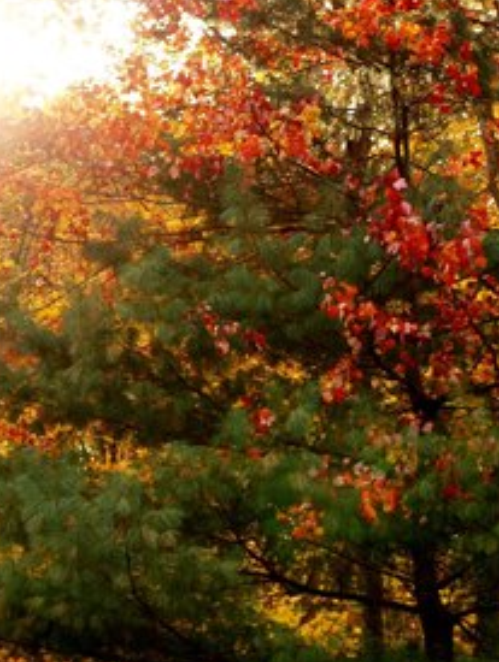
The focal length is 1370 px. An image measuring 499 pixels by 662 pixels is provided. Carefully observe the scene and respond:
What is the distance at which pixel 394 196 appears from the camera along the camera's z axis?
8306 mm

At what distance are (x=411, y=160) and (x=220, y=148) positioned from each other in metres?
1.37

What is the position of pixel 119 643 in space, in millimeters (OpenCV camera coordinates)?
(-791, 1894, 8372)

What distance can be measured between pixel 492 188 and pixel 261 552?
336 centimetres

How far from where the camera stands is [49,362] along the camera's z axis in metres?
9.39

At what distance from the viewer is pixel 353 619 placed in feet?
41.3

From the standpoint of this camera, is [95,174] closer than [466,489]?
No

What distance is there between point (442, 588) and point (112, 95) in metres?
5.52

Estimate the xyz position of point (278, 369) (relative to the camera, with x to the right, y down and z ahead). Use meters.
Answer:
(0.20, 0.27, 9.65)

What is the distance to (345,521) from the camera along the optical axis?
735cm

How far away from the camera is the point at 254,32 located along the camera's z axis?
8.93 meters

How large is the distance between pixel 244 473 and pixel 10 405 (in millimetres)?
2451

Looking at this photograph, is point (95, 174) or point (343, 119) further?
point (95, 174)

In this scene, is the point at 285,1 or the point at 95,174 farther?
the point at 95,174

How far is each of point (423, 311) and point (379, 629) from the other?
3427 millimetres

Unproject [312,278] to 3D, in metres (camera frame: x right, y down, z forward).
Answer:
(0.39, -0.33, 8.48)

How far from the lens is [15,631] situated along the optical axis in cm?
823

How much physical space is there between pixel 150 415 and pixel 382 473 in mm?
2207

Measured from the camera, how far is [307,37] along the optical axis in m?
8.70

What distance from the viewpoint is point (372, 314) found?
26.9ft

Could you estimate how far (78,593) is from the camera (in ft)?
25.5
